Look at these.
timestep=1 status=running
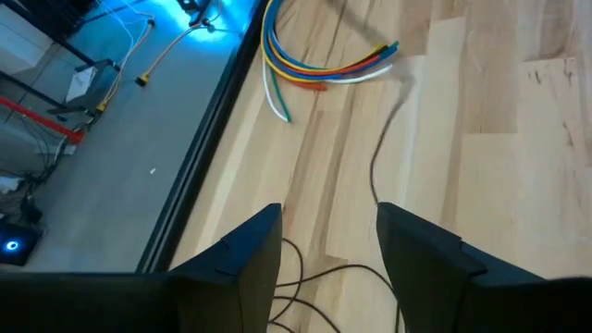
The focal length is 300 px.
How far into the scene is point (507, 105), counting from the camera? 28.1 centimetres.
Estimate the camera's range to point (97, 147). 239.5 centimetres.
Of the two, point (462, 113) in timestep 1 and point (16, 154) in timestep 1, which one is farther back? Point (16, 154) in timestep 1.
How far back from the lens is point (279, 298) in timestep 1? 29.5 centimetres.
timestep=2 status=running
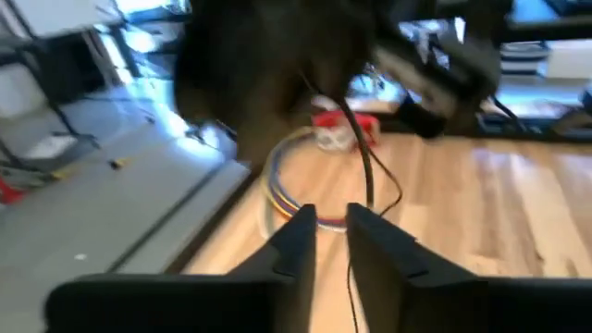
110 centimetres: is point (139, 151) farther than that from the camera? Yes.
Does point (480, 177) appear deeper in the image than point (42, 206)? No.
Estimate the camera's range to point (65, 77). 356.8 centimetres.
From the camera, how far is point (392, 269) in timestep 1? 9.2 centimetres.
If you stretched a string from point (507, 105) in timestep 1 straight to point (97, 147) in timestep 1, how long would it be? 279.4 centimetres.
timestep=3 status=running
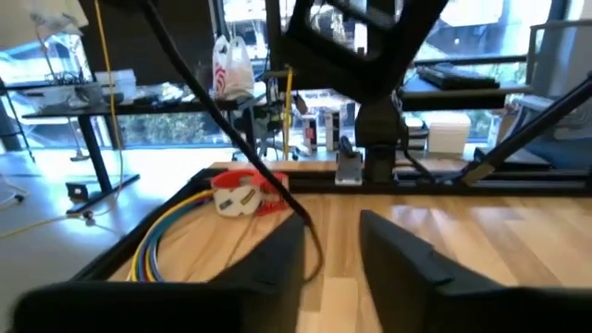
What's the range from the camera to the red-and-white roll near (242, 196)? 49.6 centimetres.
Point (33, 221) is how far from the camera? 227.8 centimetres.
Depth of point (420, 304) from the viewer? 6.2 centimetres.
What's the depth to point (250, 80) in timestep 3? 205.2 centimetres.
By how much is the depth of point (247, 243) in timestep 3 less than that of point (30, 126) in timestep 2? 271.6 centimetres.
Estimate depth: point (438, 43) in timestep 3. 293.5 centimetres.
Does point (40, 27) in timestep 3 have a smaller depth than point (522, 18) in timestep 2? No.
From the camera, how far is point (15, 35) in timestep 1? 289.8 centimetres.
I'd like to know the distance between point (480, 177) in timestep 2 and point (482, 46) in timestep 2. 43.4 centimetres.
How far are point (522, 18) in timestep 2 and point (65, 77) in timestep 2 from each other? 445.6 centimetres.
